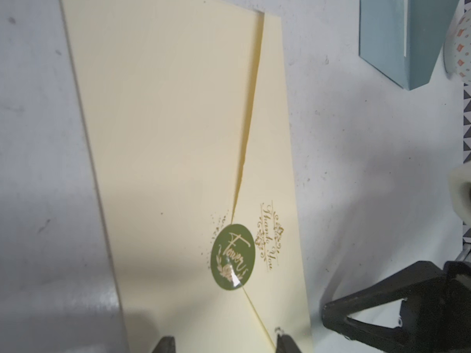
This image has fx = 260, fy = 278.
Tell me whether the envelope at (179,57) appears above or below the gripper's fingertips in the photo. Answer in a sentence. The envelope at (179,57) appears above the gripper's fingertips in the photo.
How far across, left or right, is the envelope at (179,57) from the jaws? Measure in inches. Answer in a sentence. Lining my fingers up with the envelope at (179,57) takes a sideways move of 0.6 in left.
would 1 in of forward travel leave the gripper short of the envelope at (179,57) yes
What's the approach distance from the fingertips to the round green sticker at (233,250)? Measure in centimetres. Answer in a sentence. To be level with the round green sticker at (233,250), the gripper must still advance 4.3 cm.
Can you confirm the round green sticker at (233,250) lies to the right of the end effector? yes
